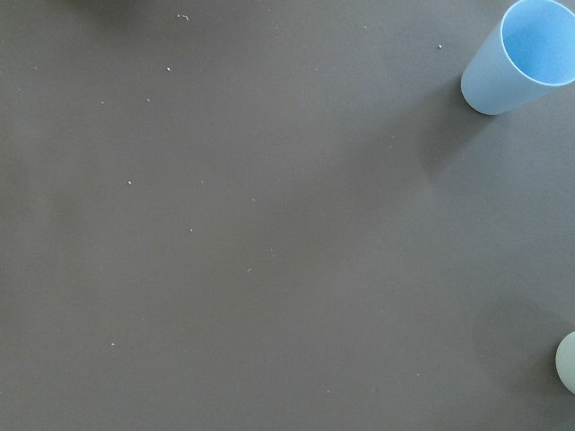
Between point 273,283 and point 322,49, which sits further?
point 322,49

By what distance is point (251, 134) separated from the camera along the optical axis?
376 mm

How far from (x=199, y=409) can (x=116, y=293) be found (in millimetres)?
115

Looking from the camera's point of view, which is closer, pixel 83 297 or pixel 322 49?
pixel 83 297

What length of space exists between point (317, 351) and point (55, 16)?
0.378 meters

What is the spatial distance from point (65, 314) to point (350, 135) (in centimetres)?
28.6

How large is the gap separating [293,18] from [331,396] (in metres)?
0.344

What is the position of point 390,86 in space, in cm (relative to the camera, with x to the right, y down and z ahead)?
(9.8, -12.5, 39.8)

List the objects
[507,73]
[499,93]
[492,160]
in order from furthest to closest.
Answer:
[492,160]
[499,93]
[507,73]

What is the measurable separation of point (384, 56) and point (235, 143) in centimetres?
16.9

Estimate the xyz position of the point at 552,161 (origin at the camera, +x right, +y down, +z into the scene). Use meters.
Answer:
(0.254, -0.055, 0.401)

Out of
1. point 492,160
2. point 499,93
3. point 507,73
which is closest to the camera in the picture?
point 507,73

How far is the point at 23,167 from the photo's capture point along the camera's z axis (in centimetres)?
35.0

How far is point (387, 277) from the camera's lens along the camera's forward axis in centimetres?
36.4

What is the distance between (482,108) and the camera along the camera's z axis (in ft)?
1.286

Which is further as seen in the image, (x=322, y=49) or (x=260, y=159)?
(x=322, y=49)

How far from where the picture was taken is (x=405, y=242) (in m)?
0.371

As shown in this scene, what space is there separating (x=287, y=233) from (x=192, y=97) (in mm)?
150

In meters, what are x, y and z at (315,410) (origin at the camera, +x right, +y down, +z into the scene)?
(0.022, 0.156, 0.338)

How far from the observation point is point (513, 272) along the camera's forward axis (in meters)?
0.376

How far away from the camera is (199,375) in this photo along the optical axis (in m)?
0.334

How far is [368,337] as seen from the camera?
353 millimetres

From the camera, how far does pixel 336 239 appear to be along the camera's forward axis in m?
0.366
